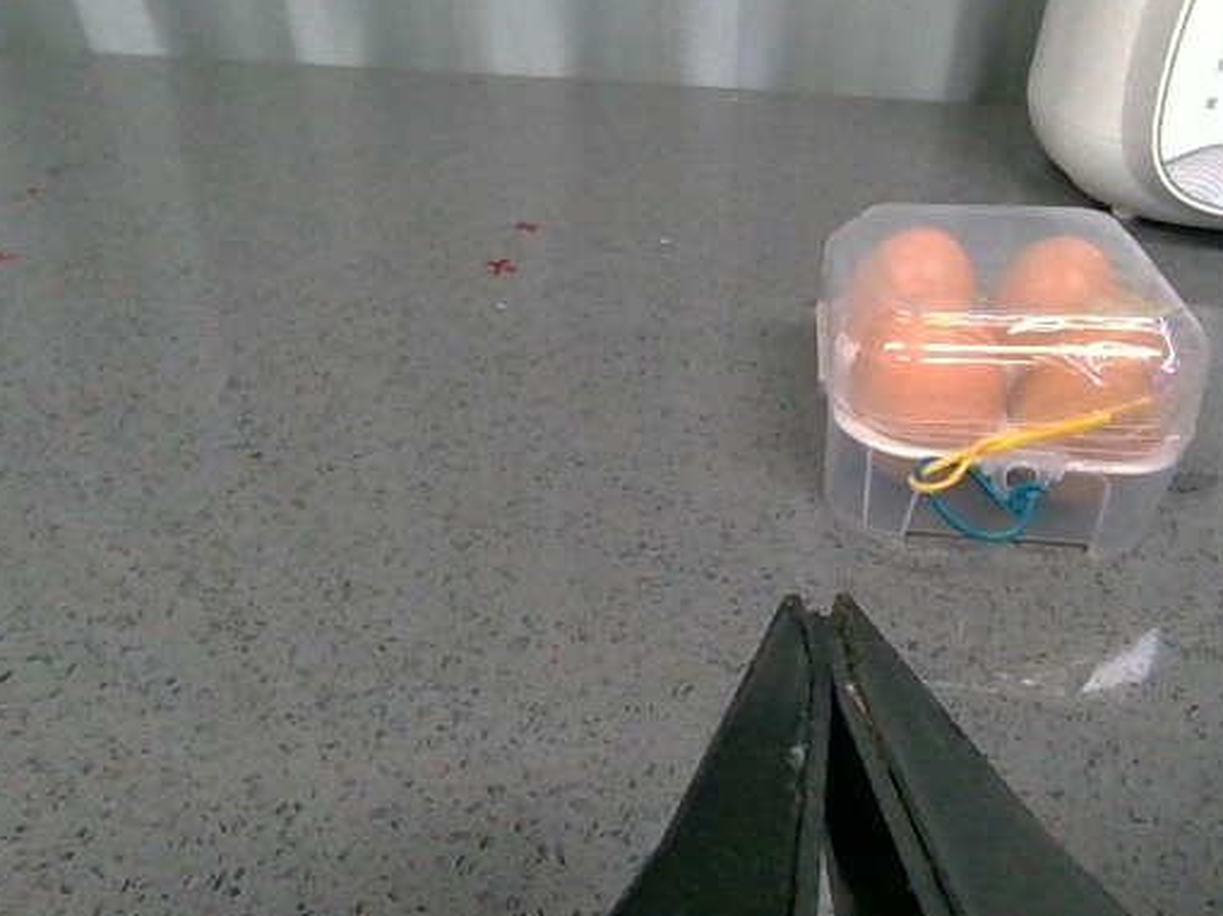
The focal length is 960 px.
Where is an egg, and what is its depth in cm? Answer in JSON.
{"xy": [928, 378], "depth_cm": 24.8}
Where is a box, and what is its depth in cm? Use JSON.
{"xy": [1015, 364], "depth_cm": 24.7}
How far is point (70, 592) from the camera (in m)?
0.24
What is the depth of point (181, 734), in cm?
20.5
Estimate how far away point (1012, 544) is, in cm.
27.2
